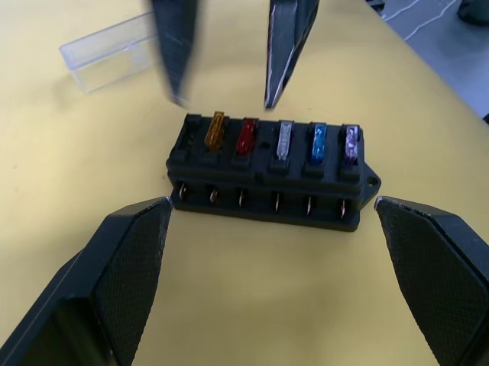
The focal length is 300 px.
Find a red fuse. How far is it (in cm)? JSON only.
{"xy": [245, 144], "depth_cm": 14.4}
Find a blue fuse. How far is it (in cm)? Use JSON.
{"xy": [319, 127], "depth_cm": 14.6}
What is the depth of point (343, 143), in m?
0.142
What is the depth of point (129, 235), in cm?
6.9
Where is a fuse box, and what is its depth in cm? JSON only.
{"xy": [287, 171], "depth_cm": 13.6}
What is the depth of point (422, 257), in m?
0.076
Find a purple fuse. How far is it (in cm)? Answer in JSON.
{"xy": [352, 130], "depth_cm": 14.3}
